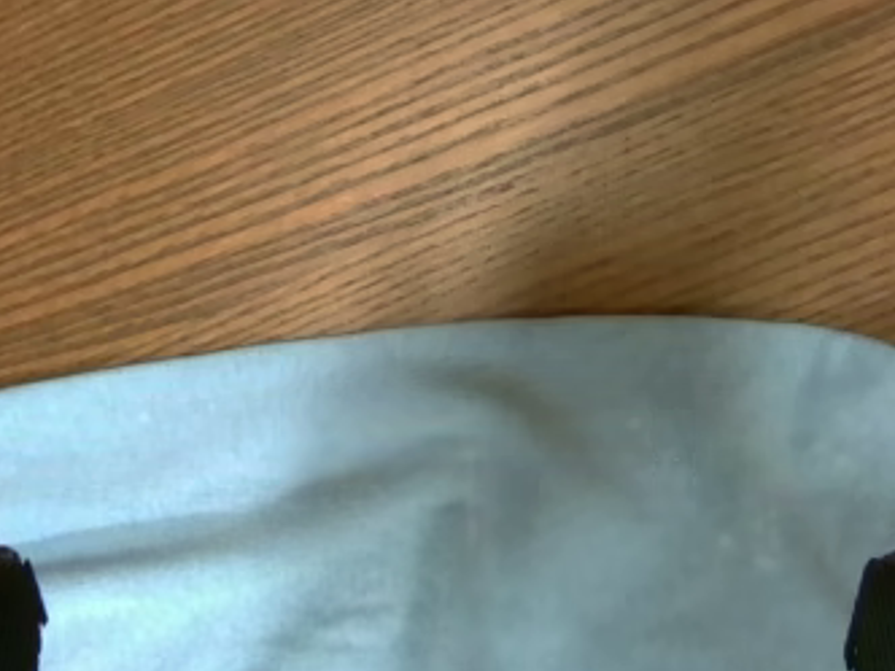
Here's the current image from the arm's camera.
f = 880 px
| the fabric near column 467, row 540 side-to-side offset relative to the gripper | right by 5 millimeters |
| fingertip approach distance the fabric near column 467, row 540 | 106 millimeters |
